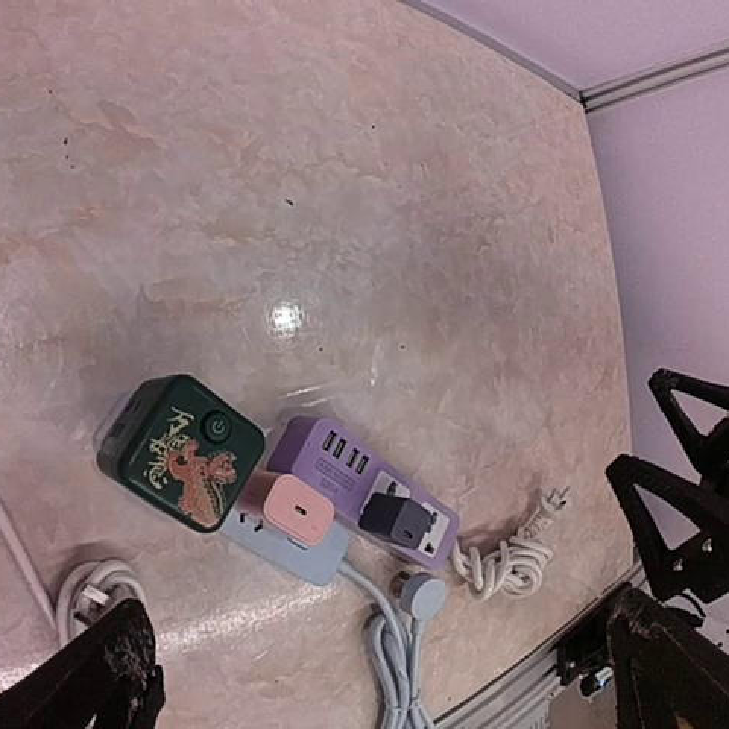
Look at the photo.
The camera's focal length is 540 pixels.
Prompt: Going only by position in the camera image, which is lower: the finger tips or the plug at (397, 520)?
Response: The finger tips

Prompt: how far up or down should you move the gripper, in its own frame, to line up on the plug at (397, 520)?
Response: Down by 5.7in

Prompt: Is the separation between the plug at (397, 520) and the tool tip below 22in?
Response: Yes

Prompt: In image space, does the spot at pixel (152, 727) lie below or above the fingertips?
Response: Below

